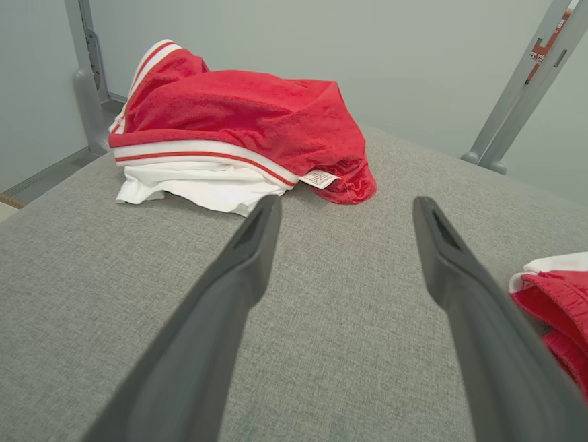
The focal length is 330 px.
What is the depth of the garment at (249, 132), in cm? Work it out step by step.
Actual size ≈ 22.8 cm
Edges: (116, 118), (365, 145)
Apparent size = √((365 − 116)² + (145 − 118)²) = 250 px
Distance = focal length × actual size / apparent size = 330 × 22.8 / 250 = 30.1 cm
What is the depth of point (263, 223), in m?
0.094
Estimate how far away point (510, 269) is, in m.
0.290
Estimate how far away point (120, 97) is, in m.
0.906
